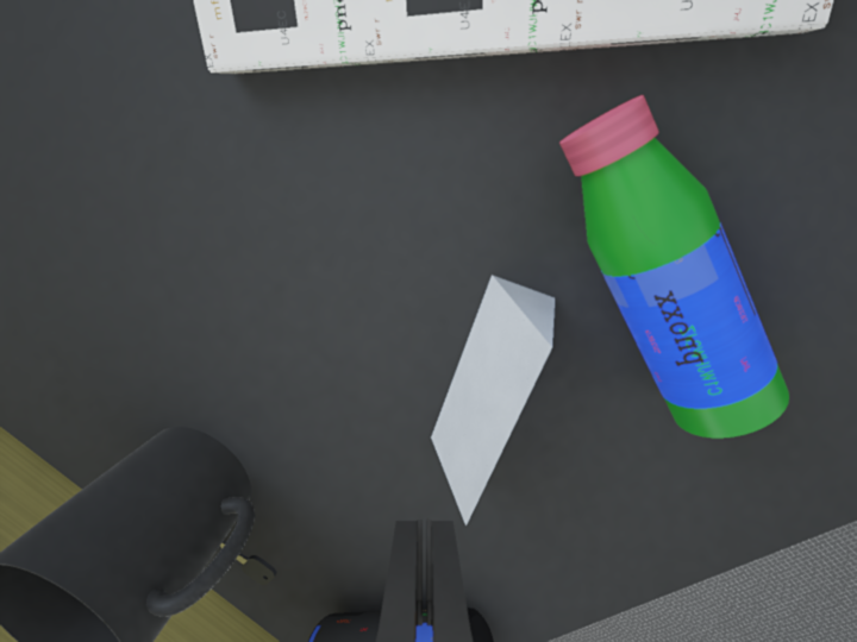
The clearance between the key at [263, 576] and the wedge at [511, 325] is 20.0 cm.
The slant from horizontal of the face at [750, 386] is 23°.
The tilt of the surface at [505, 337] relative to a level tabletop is 58°.
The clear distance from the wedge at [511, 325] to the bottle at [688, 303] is 2.5 cm.
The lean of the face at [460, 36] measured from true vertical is 90°.
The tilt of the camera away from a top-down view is 29°.
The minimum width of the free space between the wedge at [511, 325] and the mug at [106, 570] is 12.2 cm.
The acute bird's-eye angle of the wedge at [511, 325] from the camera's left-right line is 74°.
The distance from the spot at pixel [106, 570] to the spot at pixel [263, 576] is 16.2 cm.
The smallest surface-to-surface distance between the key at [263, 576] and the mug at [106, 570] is 2.7 cm.
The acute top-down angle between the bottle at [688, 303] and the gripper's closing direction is 58°.
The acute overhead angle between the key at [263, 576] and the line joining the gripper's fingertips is 37°.
